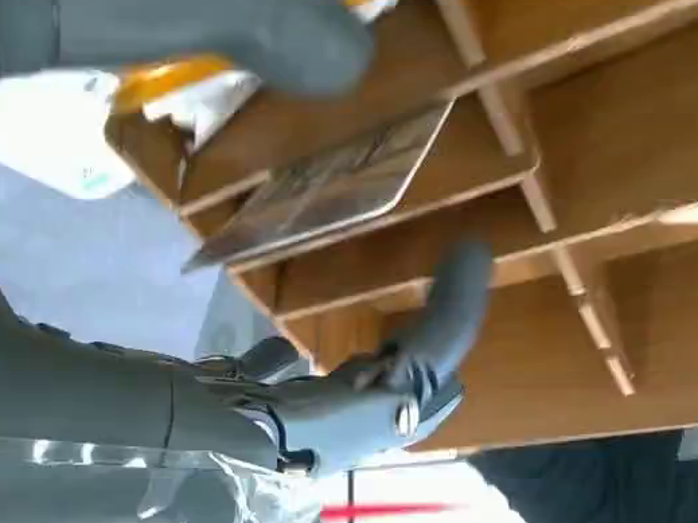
1. I'm wondering how far the spot at 574,195 is from the spot at 638,238. Report lengths in cm. Answer in a sentence.
The distance from the spot at 638,238 to the spot at 574,195 is 6.9 centimetres.
2. does the spot at 558,180 sit closer to the lens than the spot at 562,405 does
yes
3. What depth would a depth sensor at the camera report for the spot at 574,195 (cm)? Answer in a sentence.
The z-distance from the camera to the spot at 574,195 is 15.7 centimetres.
4. what's the real distance the spot at 147,157 to the spot at 390,258
Report lengths in cm. Answer in a sentence.
The real-world distance between the spot at 147,157 and the spot at 390,258 is approximately 8.1 centimetres.
5. Distance of the spot at 638,238 from the lens (cm)? Answer in a sentence.
In this image, the depth of the spot at 638,238 is roughly 21.0 centimetres.
6. For the spot at 10,129 and the spot at 390,258, how much farther from the camera is the first (cm)? Answer in a sentence.
How much farther the spot at 10,129 is than the spot at 390,258 from the camera: 3.5 centimetres.
